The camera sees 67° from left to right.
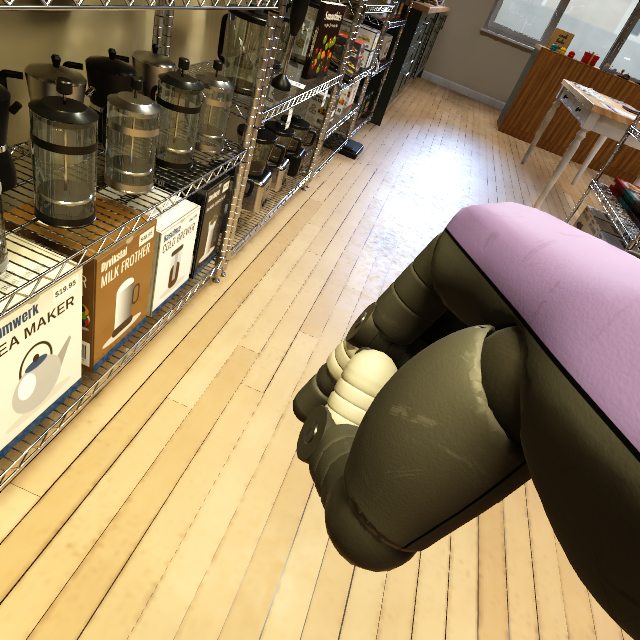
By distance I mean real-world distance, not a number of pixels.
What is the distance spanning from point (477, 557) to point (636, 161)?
5.819m

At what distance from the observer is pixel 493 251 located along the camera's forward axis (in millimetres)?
99

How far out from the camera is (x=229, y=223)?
1.574m

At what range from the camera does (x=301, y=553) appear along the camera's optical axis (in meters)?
1.057

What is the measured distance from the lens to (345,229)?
7.782 feet

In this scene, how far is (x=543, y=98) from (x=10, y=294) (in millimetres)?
6012

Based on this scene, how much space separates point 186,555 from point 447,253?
1043 mm

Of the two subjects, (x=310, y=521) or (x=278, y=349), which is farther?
(x=278, y=349)

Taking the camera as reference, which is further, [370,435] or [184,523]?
[184,523]

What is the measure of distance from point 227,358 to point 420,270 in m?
1.353

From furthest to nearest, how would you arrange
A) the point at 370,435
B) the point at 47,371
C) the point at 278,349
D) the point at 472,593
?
1. the point at 278,349
2. the point at 472,593
3. the point at 47,371
4. the point at 370,435

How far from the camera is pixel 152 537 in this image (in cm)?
98.8

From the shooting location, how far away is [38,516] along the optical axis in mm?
953

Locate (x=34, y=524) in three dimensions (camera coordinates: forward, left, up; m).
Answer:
(0.940, 0.557, -0.399)

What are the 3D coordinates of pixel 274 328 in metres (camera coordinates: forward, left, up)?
(1.621, 0.153, -0.029)

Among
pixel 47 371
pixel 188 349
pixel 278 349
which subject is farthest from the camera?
pixel 278 349

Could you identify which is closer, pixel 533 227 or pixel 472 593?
pixel 533 227

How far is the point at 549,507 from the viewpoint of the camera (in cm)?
6.8

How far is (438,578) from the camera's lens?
1.110 meters

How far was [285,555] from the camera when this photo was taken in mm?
1043

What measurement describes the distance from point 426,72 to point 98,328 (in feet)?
23.739

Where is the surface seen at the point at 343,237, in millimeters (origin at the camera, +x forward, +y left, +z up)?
(2298, -112, 394)

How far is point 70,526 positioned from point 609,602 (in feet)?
3.637
